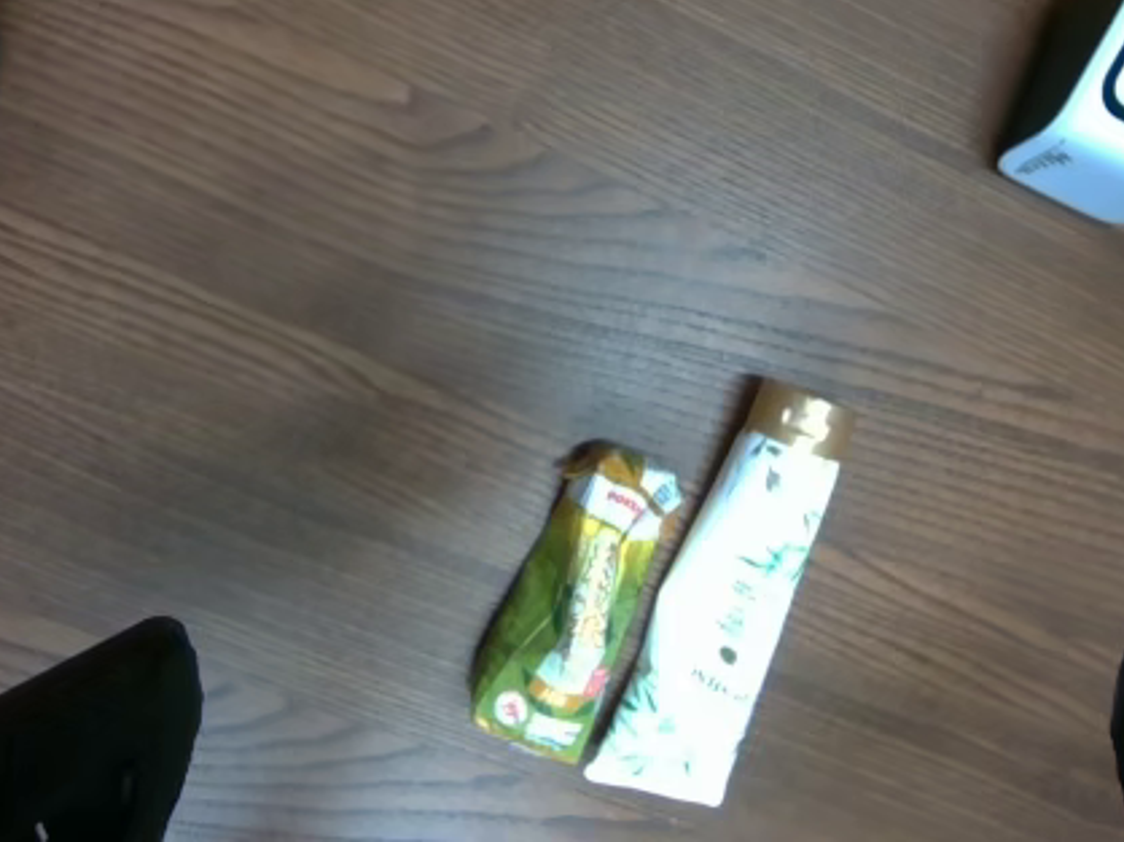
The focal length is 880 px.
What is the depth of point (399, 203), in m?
0.404
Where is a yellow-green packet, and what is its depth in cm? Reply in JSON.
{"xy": [557, 636], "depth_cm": 37.8}
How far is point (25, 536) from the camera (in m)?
0.379
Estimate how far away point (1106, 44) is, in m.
0.392
